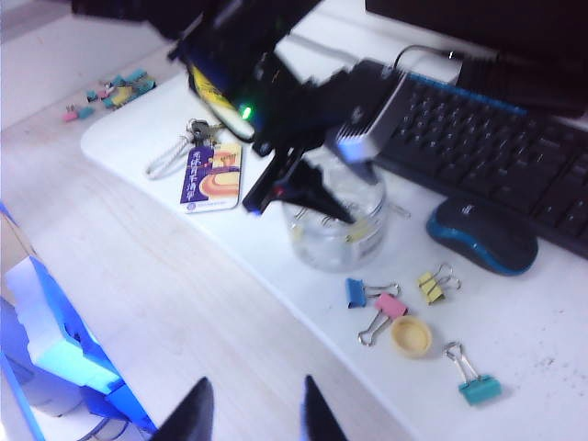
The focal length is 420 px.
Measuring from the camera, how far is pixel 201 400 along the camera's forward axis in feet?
0.282

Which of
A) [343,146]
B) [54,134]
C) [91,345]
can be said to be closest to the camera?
[343,146]

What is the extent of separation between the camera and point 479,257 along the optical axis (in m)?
0.374

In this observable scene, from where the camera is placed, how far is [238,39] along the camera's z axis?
27.9cm

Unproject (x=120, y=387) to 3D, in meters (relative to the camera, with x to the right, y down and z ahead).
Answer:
(-0.366, 0.345, 0.862)

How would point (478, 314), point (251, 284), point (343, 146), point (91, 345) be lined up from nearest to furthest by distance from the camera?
point (343, 146), point (478, 314), point (251, 284), point (91, 345)

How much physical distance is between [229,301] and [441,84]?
0.363m

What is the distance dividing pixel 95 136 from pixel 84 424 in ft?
2.864

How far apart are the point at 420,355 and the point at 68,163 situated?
1.958 ft

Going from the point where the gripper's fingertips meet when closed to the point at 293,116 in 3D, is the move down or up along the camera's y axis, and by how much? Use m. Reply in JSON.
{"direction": "up", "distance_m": 0.114}

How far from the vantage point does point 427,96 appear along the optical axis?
0.508 meters

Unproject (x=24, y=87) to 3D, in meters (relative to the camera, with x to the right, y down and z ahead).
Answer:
(-0.482, -0.230, 0.734)

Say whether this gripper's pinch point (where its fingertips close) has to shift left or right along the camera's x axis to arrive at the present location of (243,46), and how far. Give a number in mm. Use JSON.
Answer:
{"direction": "left", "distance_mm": 29}

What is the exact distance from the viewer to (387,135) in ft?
0.891

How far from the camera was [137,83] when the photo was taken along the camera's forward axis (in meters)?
0.773

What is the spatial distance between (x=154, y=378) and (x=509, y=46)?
0.508 metres

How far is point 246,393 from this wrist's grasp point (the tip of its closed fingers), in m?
0.330

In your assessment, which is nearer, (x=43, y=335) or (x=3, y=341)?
(x=43, y=335)

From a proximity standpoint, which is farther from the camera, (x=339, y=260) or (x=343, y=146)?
(x=339, y=260)

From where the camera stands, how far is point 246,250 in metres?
0.436

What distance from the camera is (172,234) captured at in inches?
21.24

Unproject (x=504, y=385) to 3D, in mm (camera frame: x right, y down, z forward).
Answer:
(156, 126, 318)

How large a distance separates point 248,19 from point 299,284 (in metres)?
0.233

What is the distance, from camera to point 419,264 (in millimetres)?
396

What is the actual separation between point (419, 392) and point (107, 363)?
2.384 ft

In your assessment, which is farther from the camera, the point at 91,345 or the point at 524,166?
the point at 91,345

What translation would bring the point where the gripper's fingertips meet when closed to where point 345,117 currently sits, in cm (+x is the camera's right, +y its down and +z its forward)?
(4.0, -10.5, 18.1)
